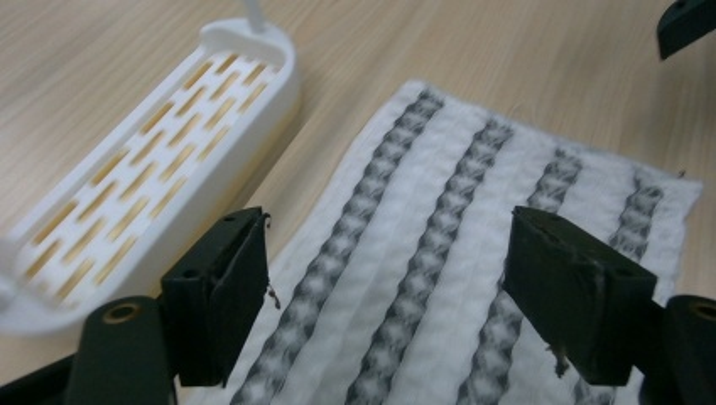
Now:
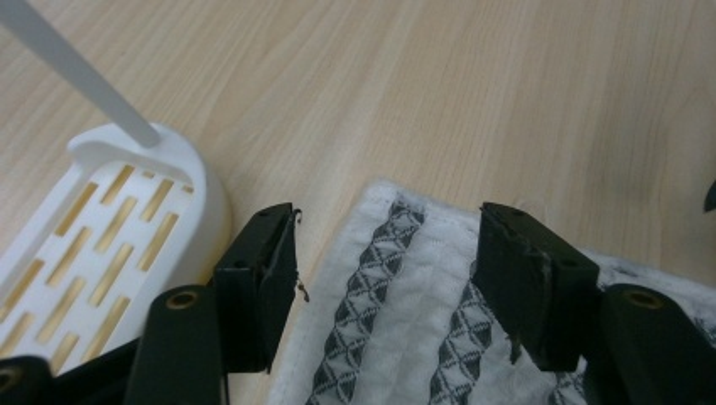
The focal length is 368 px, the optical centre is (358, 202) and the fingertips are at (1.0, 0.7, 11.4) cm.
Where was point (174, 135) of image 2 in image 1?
[277, 29]
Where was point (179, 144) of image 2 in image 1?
[279, 34]
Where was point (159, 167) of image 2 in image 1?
[260, 52]
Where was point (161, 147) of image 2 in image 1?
[266, 34]
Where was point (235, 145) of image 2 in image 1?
[309, 55]
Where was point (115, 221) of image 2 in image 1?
[223, 85]
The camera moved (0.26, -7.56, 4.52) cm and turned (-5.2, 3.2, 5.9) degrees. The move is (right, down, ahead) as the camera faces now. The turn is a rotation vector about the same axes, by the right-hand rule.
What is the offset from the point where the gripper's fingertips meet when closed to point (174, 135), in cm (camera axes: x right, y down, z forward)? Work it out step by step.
In image 1: (277, 29)
Lens distortion: small
With the camera's turn undone = (277, 29) rotated by (5.2, -3.2, -5.9) degrees = (230, -6)
Disparity in y = -6 - 135 = -141 px
Pixels from centre = -6 - 202 = -208 px
Depth = (focal length × move down - pixels from centre × move ahead) / disparity = (368 × (-7.56) - (-208) × 4.52) / (-141) = (-2782.08 - (-940.16)) / (-141) = -1841.92 / (-141) = 13.1 cm
Right of the camera = (x - centre x) × depth / focal length = (174 - 358) × 13.1 / 368 = -6.5 cm
Down from the camera = (y - centre y) × depth / focal length = (135 - 202) × 13.1 / 368 = -2.4 cm
Offset = (right, down, depth) - fingertips = (-6.5, -2.4, 13.1) - (1.0, 0.7, 11.4) = (-7.5, -3.1, 1.7) cm
Is that point where the fingertips would close? no
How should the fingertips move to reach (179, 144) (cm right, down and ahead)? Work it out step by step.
In image 1: (279, 34)
Lens distortion: small
With the camera's turn undone = (279, 34) rotated by (5.2, -3.2, -5.9) degrees = (233, 0)
Disparity in y = 0 - 144 = -144 px
Pixels from centre = 0 - 202 = -202 px
Depth = (focal length × move down - pixels from centre × move ahead) / disparity = (368 × (-7.56) - (-202) × 4.52) / (-144) = (-2782.08 - (-913.04)) / (-144) = -1869.04 / (-144) = 13.0 cm
Right of the camera = (x - centre x) × depth / focal length = (179 - 358) × 13.0 / 368 = -6.3 cm
Down from the camera = (y - centre y) × depth / focal length = (144 - 202) × 13.0 / 368 = -2.0 cm
Offset = (right, down, depth) - fingertips = (-6.3, -2.0, 13.0) - (1.0, 0.7, 11.4) = (-7.3, -2.7, 1.6) cm
Is that point where the fingertips would close? no
